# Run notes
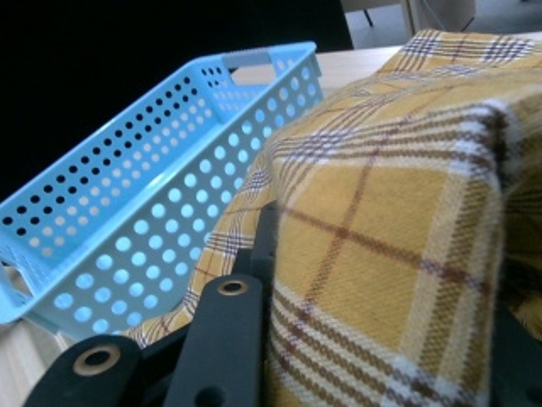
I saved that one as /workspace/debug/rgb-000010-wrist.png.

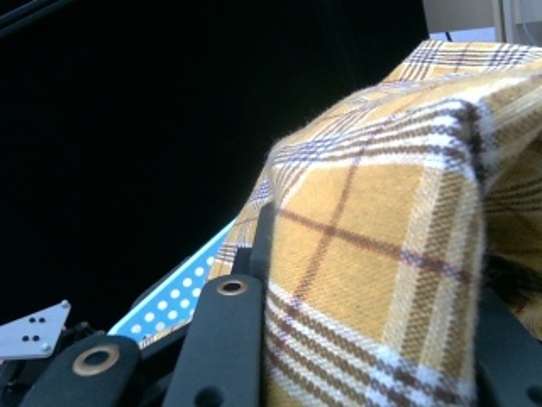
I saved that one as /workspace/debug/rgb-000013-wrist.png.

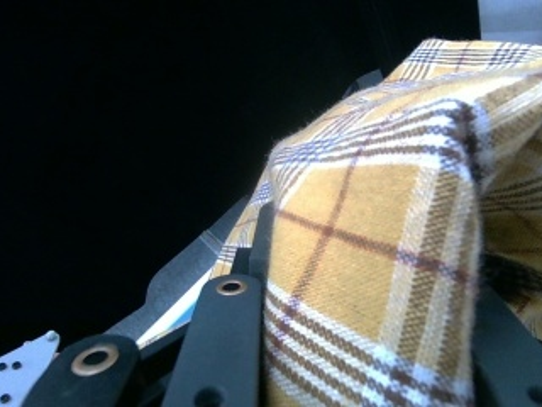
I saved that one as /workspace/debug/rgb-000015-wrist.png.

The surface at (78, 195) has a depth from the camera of 101 cm.
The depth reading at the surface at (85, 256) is 107 cm.
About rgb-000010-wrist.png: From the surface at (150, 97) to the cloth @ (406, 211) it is 42 cm.
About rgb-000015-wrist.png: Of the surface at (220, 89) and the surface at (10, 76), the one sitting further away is the surface at (220, 89).
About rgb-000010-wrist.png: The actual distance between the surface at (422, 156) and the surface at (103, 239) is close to 21 cm.
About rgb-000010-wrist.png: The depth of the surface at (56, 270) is 39 cm.
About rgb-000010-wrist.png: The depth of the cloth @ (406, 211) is 6 cm.
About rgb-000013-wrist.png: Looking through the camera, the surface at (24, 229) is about 105 cm away.
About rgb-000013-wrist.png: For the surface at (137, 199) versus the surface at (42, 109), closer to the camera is the surface at (42, 109).
